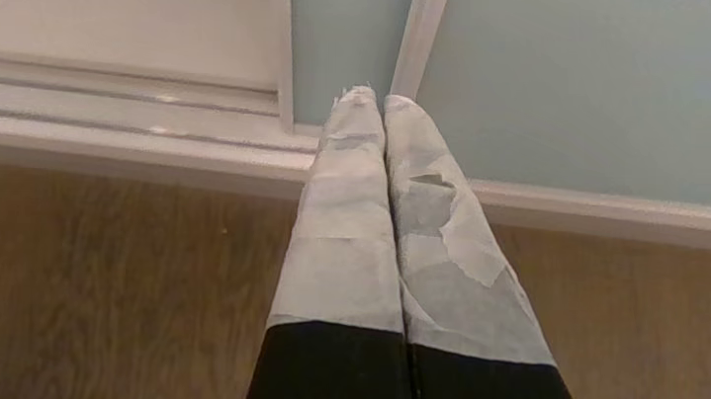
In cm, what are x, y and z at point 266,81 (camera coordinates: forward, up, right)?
(72.2, 13.7, -10.3)

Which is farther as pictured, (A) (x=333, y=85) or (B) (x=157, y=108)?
(B) (x=157, y=108)

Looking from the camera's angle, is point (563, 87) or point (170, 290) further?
point (170, 290)

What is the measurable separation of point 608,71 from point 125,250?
0.527 meters

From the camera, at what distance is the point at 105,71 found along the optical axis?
711 mm

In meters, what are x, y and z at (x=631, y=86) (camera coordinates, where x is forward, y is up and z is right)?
(0.512, 0.091, 0.220)

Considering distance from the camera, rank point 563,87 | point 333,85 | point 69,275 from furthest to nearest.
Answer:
point 69,275
point 333,85
point 563,87

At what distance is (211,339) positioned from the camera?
686mm

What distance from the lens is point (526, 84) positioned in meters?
0.518

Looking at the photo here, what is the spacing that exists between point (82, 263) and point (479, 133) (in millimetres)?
452

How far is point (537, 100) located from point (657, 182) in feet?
0.742

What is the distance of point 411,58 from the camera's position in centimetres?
48.7

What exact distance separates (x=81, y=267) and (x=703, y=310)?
693mm

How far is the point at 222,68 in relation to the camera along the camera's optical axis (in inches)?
28.36

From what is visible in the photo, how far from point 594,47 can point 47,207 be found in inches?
23.57

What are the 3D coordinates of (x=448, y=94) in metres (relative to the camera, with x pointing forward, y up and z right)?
(0.541, 0.091, 0.079)

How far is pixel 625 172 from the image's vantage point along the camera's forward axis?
2.199ft

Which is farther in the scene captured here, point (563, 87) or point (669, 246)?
point (669, 246)

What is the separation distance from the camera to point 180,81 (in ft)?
2.349

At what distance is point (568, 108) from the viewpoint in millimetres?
553

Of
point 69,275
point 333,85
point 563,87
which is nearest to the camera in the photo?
point 563,87

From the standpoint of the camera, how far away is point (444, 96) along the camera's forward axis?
54.4 centimetres

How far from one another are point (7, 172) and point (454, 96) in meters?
0.529
